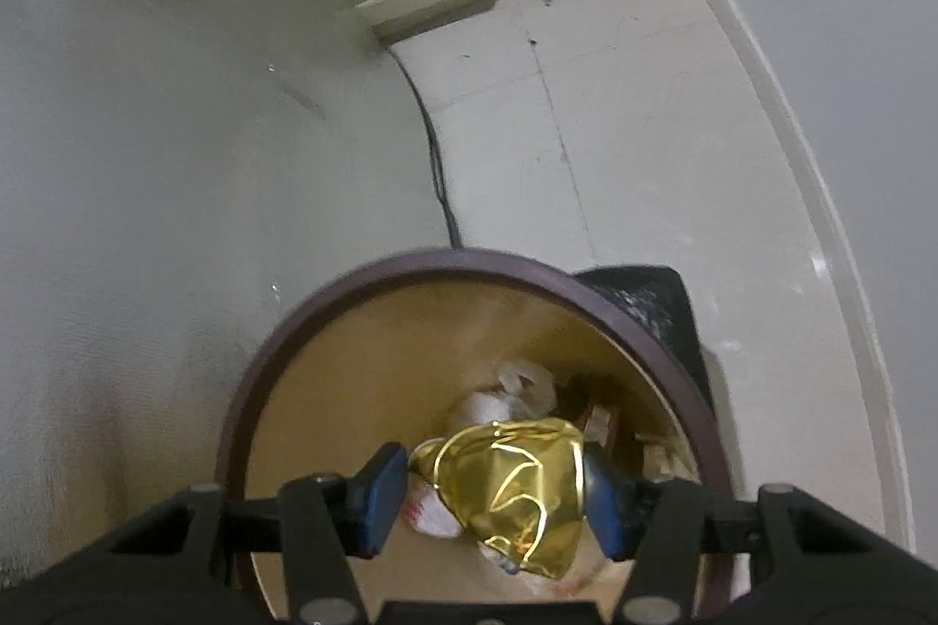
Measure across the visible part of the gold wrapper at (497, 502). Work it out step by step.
Physical size ≈ 3.3 cm
Edges: (495, 421), (499, 552)
Size in the image = √((499 - 495)² + (552 - 421)²) = 131 px
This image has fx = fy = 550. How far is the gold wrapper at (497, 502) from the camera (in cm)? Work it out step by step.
Distance = focal length × physical size / size in the image = 550 × 3.3 / 131 = 13.9 cm
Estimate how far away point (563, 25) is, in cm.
83.0
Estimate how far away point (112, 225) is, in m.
0.293
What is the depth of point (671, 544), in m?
0.072
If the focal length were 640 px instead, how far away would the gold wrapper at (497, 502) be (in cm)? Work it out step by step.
Distance = focal length × physical size / size in the image = 640 × 3.3 / 131 = 16.1 cm
